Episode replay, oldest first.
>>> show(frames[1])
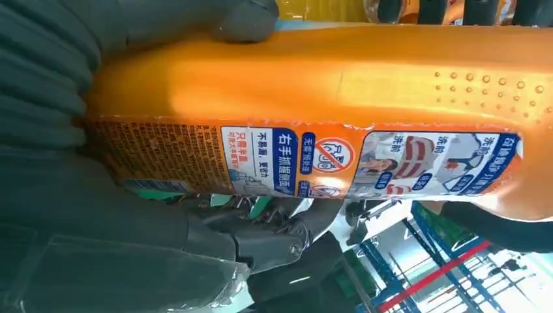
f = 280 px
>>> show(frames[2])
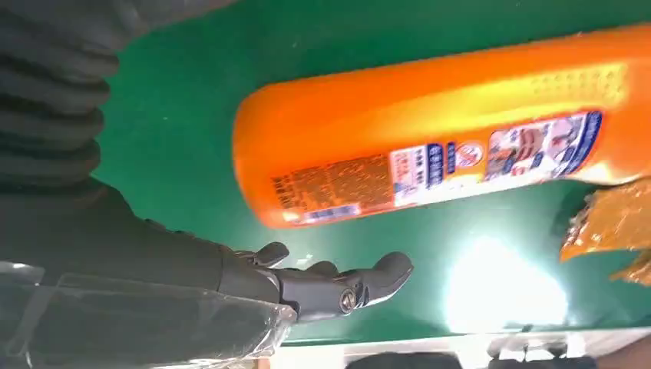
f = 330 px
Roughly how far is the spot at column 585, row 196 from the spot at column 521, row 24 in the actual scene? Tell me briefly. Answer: Looks like 192 millimeters.
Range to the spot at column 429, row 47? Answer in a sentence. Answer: Its depth is about 169 millimeters.
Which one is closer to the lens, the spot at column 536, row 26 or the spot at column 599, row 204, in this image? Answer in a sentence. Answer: Pretty sure it's the spot at column 536, row 26.
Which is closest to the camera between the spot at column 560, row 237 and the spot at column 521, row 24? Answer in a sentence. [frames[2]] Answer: The nearer one is the spot at column 521, row 24.
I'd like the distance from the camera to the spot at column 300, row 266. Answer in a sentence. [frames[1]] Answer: It's roughly 824 millimeters from the lens.
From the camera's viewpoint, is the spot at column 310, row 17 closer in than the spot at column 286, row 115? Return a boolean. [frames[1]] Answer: False
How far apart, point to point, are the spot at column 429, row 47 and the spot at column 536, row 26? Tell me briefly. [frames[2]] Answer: About 52 millimeters.
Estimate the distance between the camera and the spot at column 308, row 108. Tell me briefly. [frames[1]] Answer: Approximately 92 millimeters.
